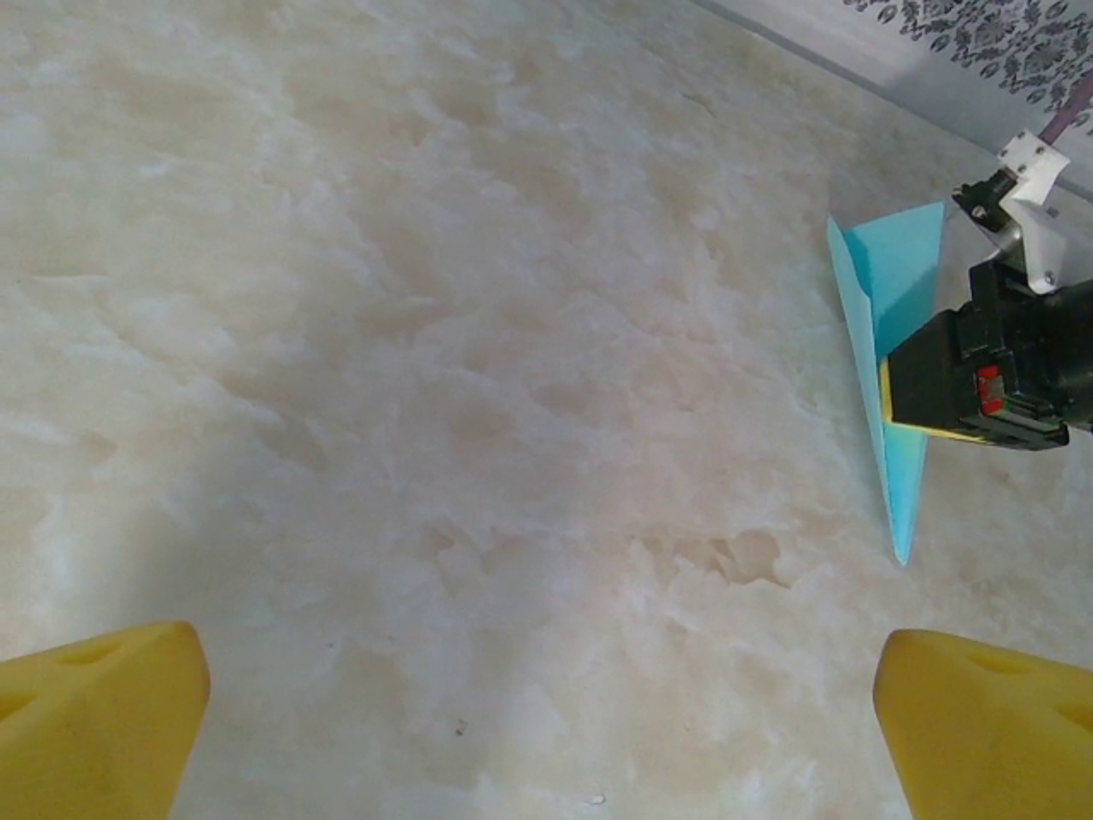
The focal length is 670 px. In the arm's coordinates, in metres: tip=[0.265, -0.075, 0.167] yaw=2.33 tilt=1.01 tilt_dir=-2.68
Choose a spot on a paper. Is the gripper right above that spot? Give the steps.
Paper: pixel (885, 260)
Going straight down, the gripper lands at: (341, 722)
Error right in the image: about 0.261 m
Error up in the image: about 0.243 m
Image right, in the arm's axes = (cos(yaw), sin(yaw)) = (cos(2.33), sin(2.33)) = (-0.688, 0.725)
Image up, in the arm's axes = (-sin(yaw), cos(yaw)) = (-0.725, -0.688)
Move = error right * image right + error up * image up = 0.261 * (-0.688, 0.725) + 0.243 * (-0.725, -0.688) = (-0.356, 0.022) m
Goal = tip + move = (0.265, -0.075) + (-0.356, 0.022) = (-0.091, -0.053) m
Length of the move = sqrt((-0.356)^2 + 0.022^2) = 0.357 m
Lined up (within 0.02 m)? 0.357 >= 0.02, so no
